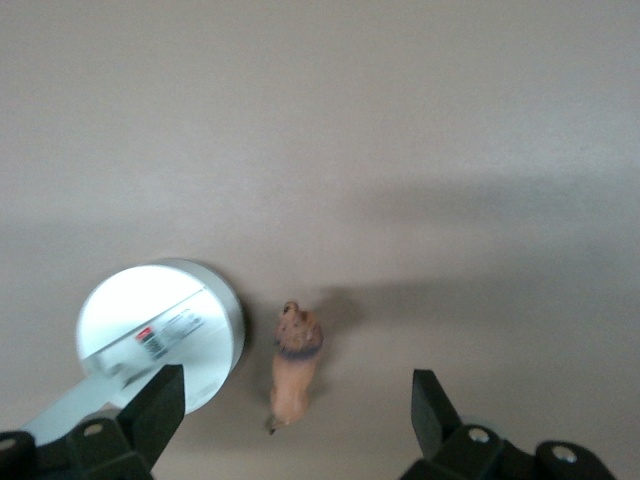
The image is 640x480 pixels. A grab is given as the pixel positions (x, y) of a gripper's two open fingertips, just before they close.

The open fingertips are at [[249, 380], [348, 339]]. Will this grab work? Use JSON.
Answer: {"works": true}

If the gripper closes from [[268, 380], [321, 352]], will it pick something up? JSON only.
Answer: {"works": false, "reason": "too_narrow"}

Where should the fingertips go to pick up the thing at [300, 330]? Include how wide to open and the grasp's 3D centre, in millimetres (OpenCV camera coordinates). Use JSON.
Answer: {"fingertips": [[260, 356], [331, 366]], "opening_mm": 51, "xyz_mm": [-19, 83, 274]}

